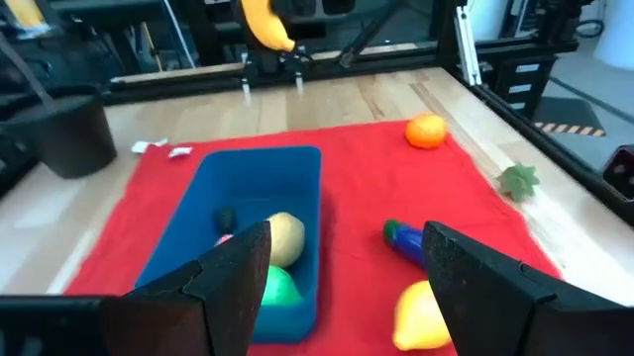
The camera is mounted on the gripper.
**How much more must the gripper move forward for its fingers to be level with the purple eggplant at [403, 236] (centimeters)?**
15.6 cm

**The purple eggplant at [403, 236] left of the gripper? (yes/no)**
No

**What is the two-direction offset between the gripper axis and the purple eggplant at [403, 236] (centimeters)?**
Right: 6.4 cm; down: 8.9 cm

